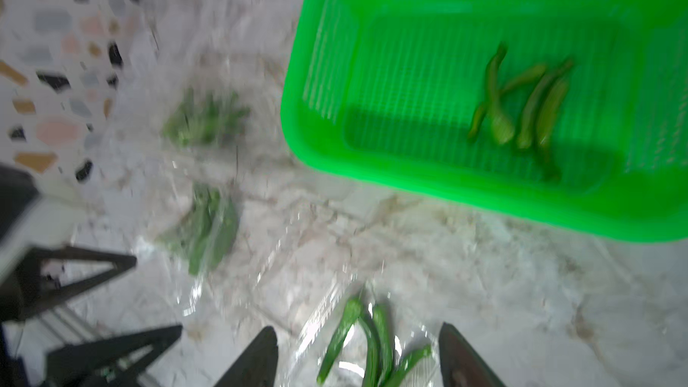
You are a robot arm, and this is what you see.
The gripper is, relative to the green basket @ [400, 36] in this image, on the left.
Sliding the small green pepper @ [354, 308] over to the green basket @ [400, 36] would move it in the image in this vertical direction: up.
